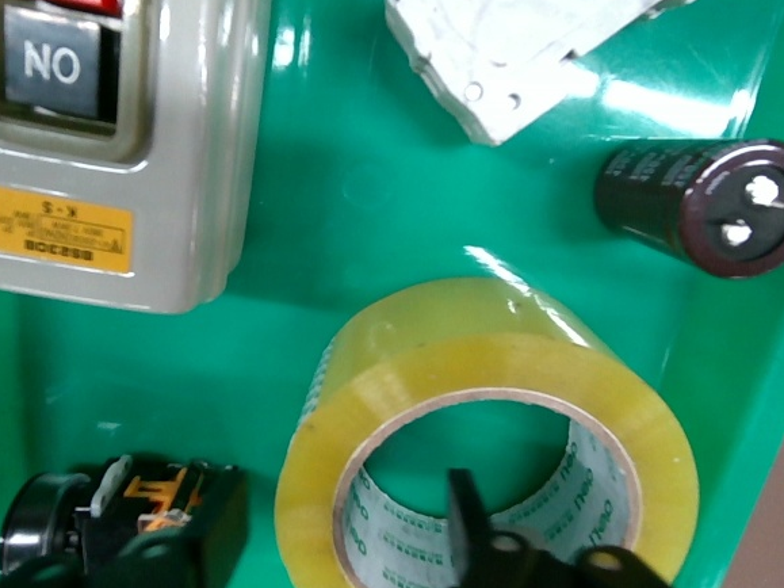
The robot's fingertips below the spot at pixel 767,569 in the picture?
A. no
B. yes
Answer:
A. no
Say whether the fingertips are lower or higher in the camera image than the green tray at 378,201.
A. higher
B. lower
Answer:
B. lower
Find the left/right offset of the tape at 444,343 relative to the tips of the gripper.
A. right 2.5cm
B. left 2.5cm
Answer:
A. right 2.5cm
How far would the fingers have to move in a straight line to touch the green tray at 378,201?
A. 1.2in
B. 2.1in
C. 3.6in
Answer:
C. 3.6in
